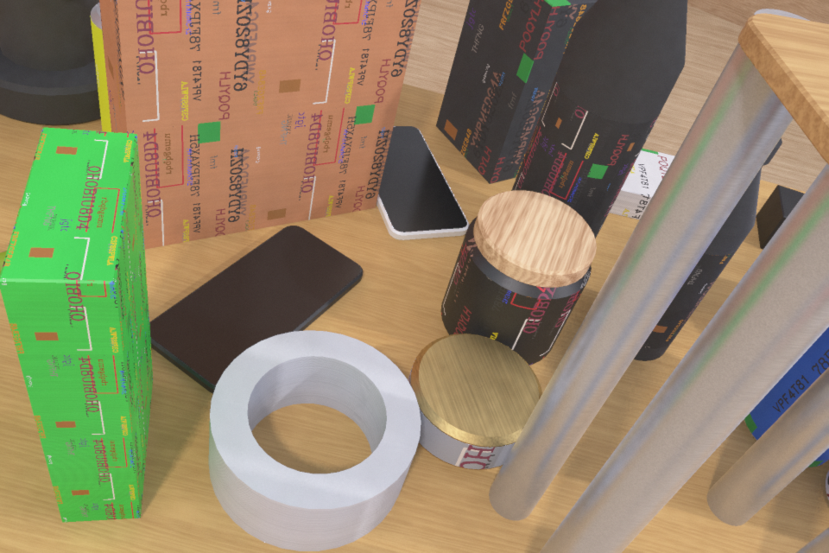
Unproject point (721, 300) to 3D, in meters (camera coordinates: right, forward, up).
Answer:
(0.255, 0.622, -0.020)

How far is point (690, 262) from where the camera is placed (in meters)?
0.292

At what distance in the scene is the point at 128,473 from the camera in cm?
36.2

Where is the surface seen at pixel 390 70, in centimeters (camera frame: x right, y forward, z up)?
(-1.6, 51.6, 14.2)

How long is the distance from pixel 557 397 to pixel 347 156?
0.882ft

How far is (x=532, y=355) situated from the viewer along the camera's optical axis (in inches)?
20.12

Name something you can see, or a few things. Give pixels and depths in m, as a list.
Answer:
- phone [416, 191]: 0.626 m

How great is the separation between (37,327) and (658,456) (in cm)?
23.6

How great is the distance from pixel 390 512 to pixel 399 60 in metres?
0.296

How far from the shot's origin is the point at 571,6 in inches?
22.06

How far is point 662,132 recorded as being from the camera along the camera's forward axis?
2.665 meters

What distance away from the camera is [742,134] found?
25.0cm

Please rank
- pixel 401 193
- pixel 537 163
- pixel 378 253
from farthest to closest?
pixel 401 193 > pixel 378 253 > pixel 537 163

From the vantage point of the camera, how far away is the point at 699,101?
289.2 centimetres

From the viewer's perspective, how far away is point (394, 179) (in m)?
0.631

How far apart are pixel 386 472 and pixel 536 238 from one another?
0.176 meters

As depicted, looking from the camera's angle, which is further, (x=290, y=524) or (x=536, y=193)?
(x=536, y=193)

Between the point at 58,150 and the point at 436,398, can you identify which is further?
the point at 436,398
